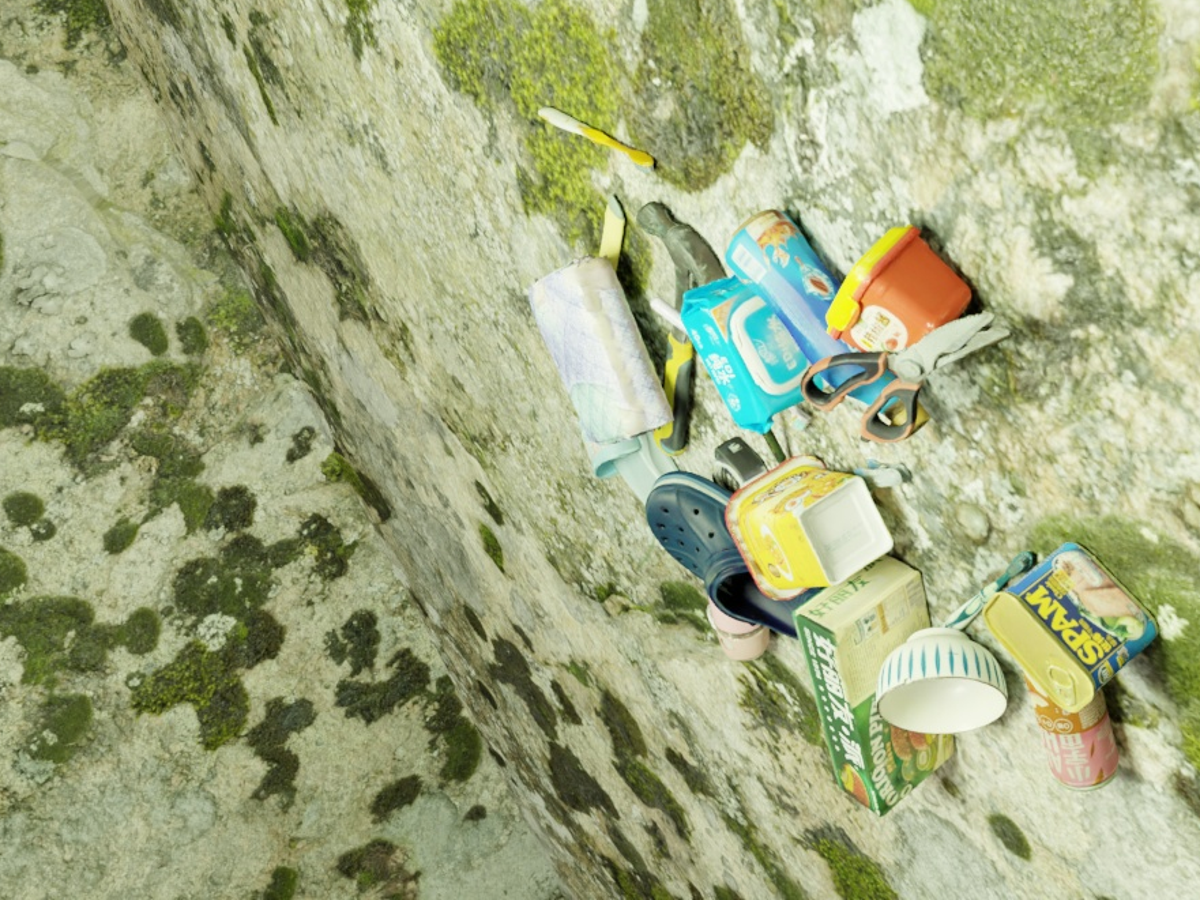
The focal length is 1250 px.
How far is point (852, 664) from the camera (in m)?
1.167
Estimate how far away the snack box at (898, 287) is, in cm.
92.6
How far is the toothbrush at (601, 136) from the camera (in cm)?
122.7
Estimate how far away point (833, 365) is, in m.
0.986
